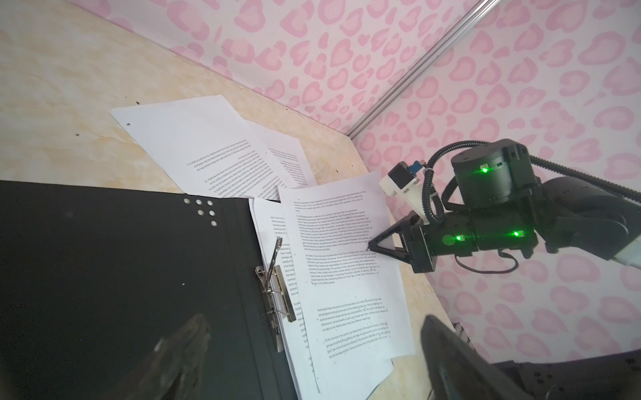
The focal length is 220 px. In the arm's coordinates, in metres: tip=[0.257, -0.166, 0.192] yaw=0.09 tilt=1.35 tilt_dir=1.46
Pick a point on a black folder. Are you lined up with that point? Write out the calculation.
Black folder: pixel (117, 261)
Spot straight below the gripper: (168, 391)
Offset right in the picture ≈ -0.083 m
Offset up in the picture ≈ 0.083 m
Picture right, in the arm's axes = (cos(yaw), sin(yaw)) = (cos(0.09), sin(0.09)) = (0.996, 0.090)
Picture up, in the arm's axes = (-sin(yaw), cos(yaw)) = (-0.090, 0.996)
Move = offset right × picture right + offset up × picture up = -0.083 × (0.996, 0.090) + 0.083 × (-0.090, 0.996) = (-0.090, 0.075) m
New position = tip + move = (0.257, -0.166) + (-0.090, 0.075) = (0.167, -0.091) m
Distance to move = √((-0.090)² + 0.075²) = 0.117 m
Lined up (within 0.02 m)? 0.117 ≥ 0.02, so no
